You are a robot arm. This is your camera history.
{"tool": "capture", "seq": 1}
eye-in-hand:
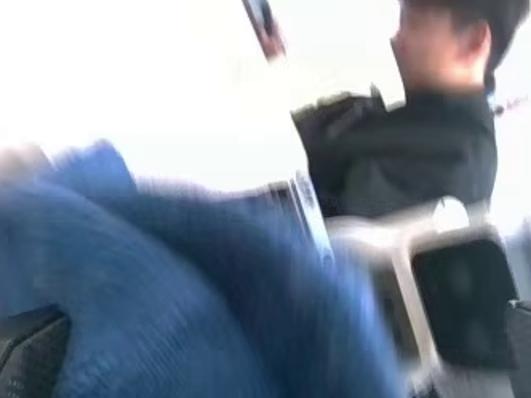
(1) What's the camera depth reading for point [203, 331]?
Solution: 91 millimetres
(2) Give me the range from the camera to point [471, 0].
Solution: 986 millimetres
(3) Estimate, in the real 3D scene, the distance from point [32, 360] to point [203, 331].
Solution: 25 millimetres
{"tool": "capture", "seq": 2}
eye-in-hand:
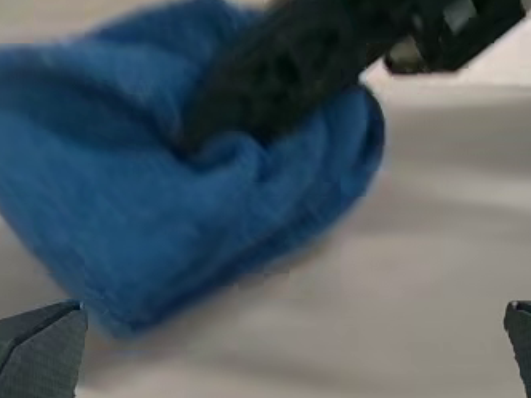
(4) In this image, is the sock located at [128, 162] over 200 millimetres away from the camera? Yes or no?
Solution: no
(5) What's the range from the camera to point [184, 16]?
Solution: 164 millimetres
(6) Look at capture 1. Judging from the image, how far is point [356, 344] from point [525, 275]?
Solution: 71 millimetres
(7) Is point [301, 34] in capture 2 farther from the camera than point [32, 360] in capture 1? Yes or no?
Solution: yes
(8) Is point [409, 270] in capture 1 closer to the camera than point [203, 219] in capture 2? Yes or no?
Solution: no
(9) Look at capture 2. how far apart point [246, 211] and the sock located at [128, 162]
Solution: 31 millimetres
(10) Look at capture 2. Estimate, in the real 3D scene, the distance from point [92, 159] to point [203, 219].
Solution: 30 millimetres
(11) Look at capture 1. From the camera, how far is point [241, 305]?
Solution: 102 millimetres
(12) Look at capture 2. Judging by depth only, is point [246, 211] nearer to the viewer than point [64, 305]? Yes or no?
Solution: no
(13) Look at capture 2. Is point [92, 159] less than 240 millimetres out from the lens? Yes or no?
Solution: yes
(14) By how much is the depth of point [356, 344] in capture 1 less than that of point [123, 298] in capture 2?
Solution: 44 millimetres
